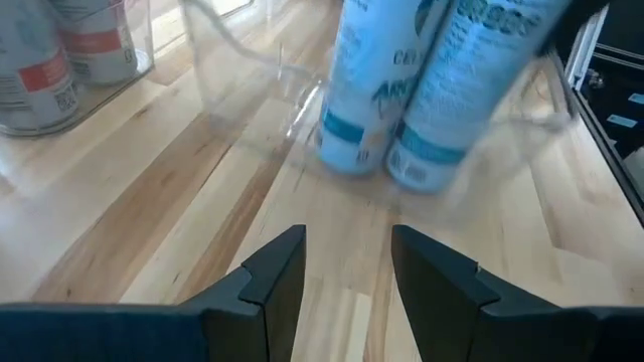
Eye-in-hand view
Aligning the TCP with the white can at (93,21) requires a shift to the left.
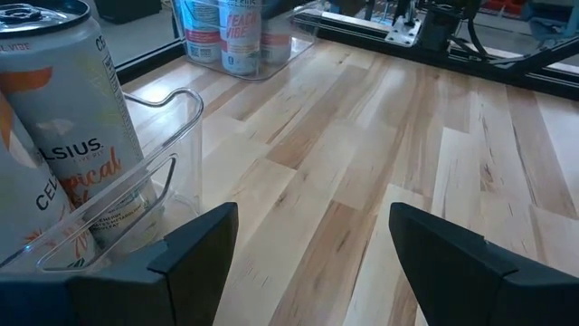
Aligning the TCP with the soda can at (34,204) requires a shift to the left.
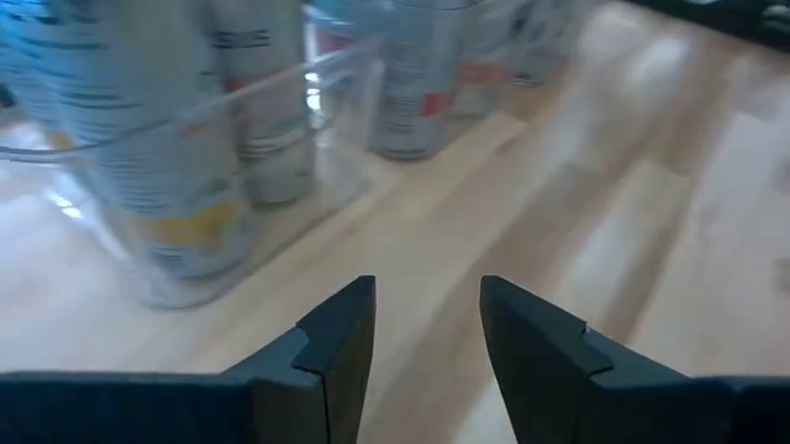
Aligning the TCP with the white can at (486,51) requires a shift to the right.
